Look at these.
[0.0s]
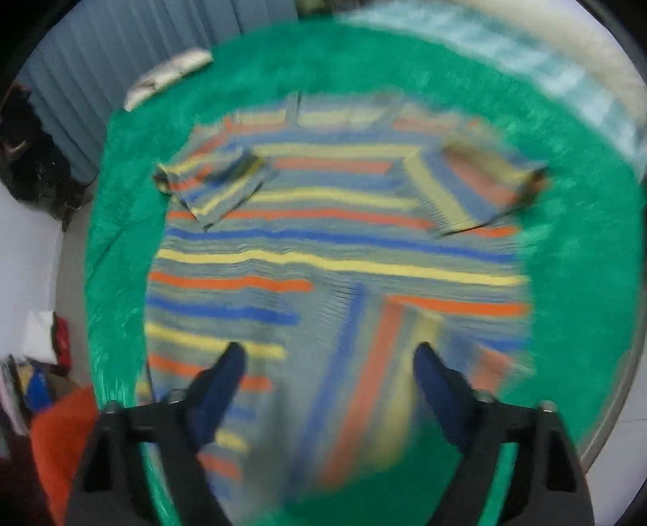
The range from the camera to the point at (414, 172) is 226 millimetres.
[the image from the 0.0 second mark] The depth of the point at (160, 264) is 224 millimetres.
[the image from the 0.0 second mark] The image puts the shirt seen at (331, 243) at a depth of 207 millimetres.
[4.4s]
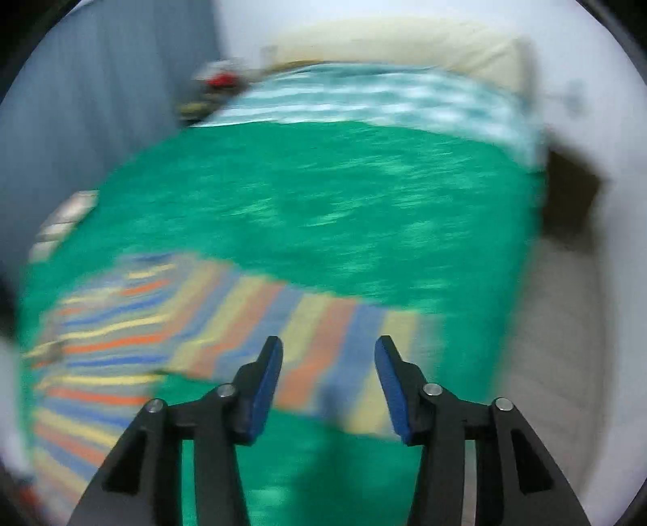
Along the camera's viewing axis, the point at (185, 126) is 1585 millimetres out.
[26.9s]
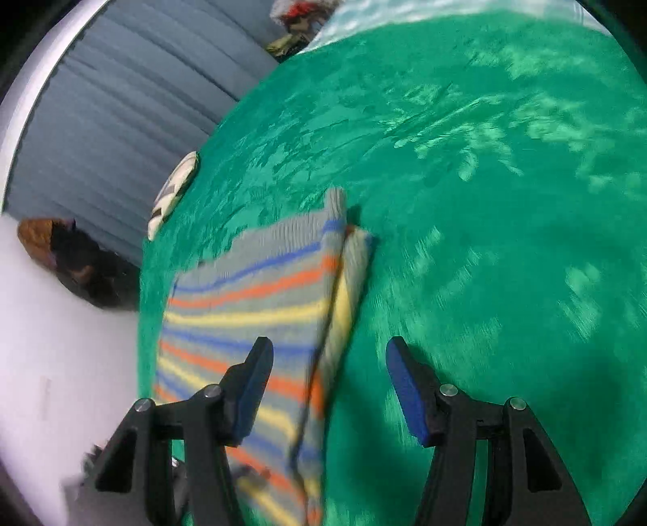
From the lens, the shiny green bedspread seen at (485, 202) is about 124 millimetres away.
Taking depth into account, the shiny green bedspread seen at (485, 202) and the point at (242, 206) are 312 millimetres apart.
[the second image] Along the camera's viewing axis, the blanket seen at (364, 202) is 347 millimetres out.
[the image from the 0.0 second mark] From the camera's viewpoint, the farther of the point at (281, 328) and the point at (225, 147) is the point at (225, 147).
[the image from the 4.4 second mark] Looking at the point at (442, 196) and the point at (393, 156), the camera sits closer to the point at (442, 196).
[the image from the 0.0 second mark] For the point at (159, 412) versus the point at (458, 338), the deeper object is the point at (458, 338).
